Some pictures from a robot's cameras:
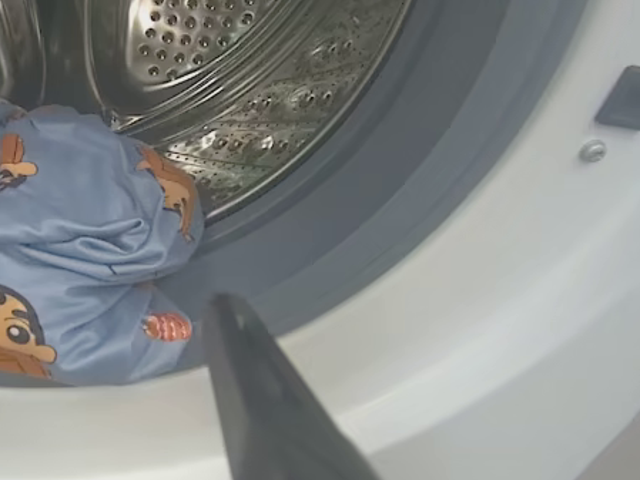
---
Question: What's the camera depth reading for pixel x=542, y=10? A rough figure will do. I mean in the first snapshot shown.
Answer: 25 cm

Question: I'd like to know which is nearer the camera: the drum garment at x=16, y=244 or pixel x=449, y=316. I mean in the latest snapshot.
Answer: the drum garment at x=16, y=244

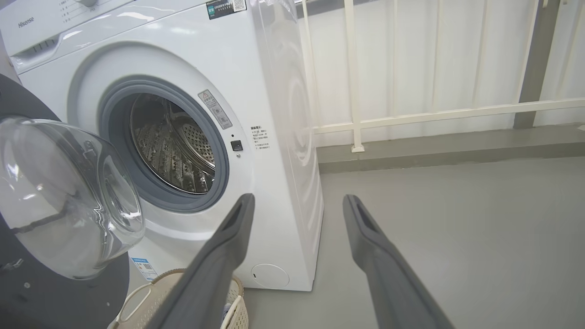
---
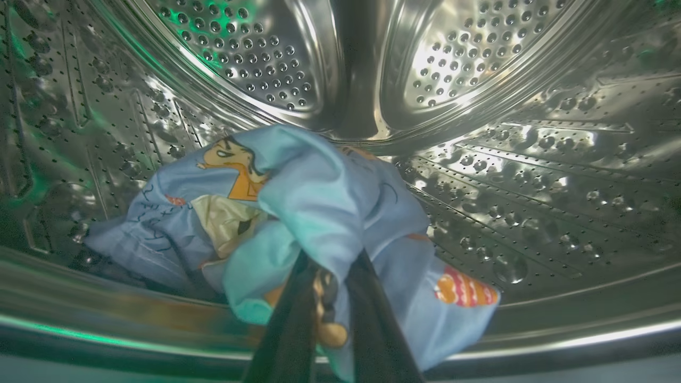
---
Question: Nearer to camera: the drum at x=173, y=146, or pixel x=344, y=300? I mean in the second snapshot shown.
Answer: pixel x=344, y=300

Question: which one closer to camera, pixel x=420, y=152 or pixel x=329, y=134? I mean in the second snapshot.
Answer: pixel x=420, y=152

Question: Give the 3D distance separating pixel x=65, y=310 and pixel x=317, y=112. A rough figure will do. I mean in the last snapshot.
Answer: 29 cm

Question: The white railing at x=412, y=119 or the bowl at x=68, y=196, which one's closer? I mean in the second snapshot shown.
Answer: the bowl

